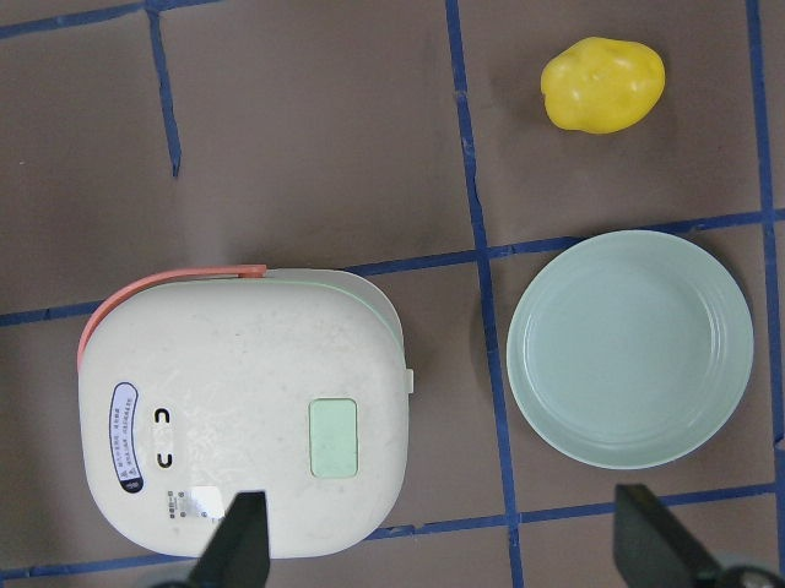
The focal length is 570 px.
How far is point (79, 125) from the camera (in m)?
0.475
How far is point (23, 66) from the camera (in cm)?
47.0
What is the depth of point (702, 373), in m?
0.472
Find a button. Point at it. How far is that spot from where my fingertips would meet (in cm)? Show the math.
Where the fingertips would meet: at (438, 503), depth ≈ 16.0 cm
Button: at (334, 415), depth ≈ 30.7 cm
Forward = object depth - fingertip depth = 30.7 - 16.0 = 14.7 cm
Right of the fingertips ≈ -4.6 cm
Down from the fingertips ≈ 0.8 cm
Straight-line distance = √(forward² + right² + down²) = √(14.7² + (-4.6)² + 0.8²) = 15.4 cm
